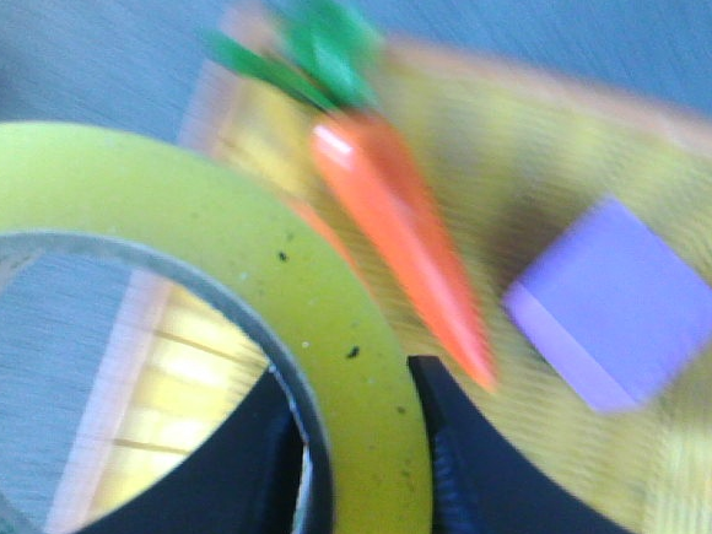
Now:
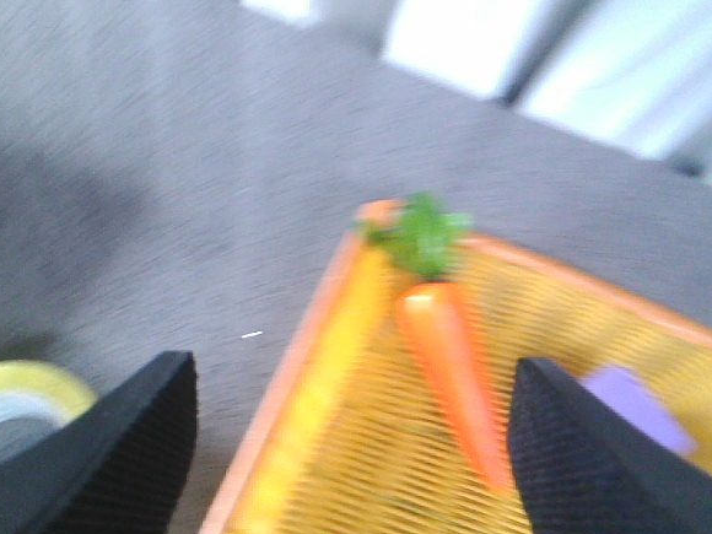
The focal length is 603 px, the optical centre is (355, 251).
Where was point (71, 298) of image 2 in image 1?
hidden
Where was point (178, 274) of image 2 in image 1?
hidden
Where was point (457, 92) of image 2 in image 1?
out of view
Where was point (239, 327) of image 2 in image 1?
hidden
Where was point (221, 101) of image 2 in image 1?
out of view
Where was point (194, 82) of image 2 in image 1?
out of view
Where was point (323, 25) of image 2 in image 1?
out of view
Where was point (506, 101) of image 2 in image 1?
out of view
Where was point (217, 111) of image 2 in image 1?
out of view
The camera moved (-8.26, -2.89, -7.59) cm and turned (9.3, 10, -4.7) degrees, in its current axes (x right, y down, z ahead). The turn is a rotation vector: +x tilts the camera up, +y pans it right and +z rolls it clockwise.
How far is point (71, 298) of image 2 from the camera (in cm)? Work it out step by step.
Match in image 1: hidden, so can't triangulate
Depth by eye ~ 39.9 cm
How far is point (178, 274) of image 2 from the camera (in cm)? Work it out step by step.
Match in image 1: hidden, so can't triangulate
Depth by eye ~ 41.9 cm
